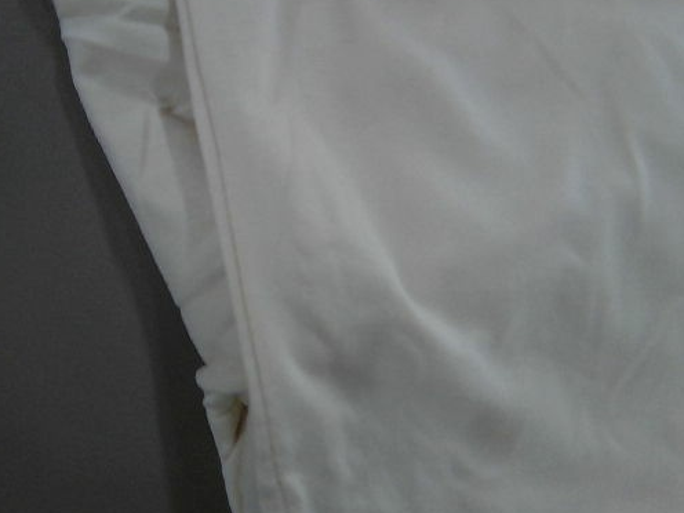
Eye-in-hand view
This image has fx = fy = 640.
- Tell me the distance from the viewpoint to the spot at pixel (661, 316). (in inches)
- The depth of the spot at pixel (661, 316) is 7.6 in.
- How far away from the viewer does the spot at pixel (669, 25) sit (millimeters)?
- From the viewpoint of this photo, the spot at pixel (669, 25) is 207 mm away.
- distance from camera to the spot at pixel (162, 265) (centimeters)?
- The spot at pixel (162, 265) has a depth from the camera of 16.1 cm.
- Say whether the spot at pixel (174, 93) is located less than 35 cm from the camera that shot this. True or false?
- True
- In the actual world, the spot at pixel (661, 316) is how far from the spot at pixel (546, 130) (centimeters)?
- The vector from the spot at pixel (661, 316) to the spot at pixel (546, 130) has a length of 6.4 cm.
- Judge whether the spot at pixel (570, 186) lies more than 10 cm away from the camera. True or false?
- True
